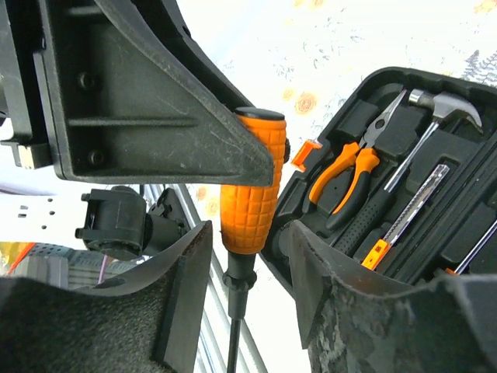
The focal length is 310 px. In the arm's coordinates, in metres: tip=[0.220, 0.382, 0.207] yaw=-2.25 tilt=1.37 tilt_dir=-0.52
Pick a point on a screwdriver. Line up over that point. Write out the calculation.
Screwdriver: at (247, 206)
Spot straight below the gripper: (249, 228)
Offset right in the picture ≈ 0.014 m
Offset up in the picture ≈ 0.001 m
Picture right, in the arm's axes = (cos(yaw), sin(yaw)) = (cos(-2.25), sin(-2.25)) = (-0.628, -0.778)
Picture up, in the arm's axes = (-sin(yaw), cos(yaw)) = (0.778, -0.628)
Move = offset right × picture right + offset up × picture up = 0.014 × (-0.628, -0.778) + 0.001 × (0.778, -0.628) = (-0.008, -0.012) m
New position = tip + move = (0.220, 0.382) + (-0.008, -0.012) = (0.212, 0.370) m
Length of the move = √((-0.008)² + (-0.012)²) = 0.014 m
Lined up to begin with (within 0.02 m)? 0.014 < 0.02, so yes
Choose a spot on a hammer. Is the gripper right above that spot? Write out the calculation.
Hammer: at (447, 106)
Spot straight below the gripper: (249, 228)
Offset right in the picture ≈ 0.095 m
Offset up in the picture ≈ 0.138 m
Picture right, in the arm's axes = (cos(yaw), sin(yaw)) = (cos(-2.25), sin(-2.25)) = (-0.628, -0.778)
Picture up, in the arm's axes = (-sin(yaw), cos(yaw)) = (0.778, -0.628)
Move = offset right × picture right + offset up × picture up = 0.095 × (-0.628, -0.778) + 0.138 × (0.778, -0.628) = (0.048, -0.161) m
New position = tip + move = (0.220, 0.382) + (0.048, -0.161) = (0.268, 0.221) m
Length of the move = √(0.048² + (-0.161)²) = 0.168 m
Lined up (within 0.02 m)? 0.168 ≥ 0.02, so no
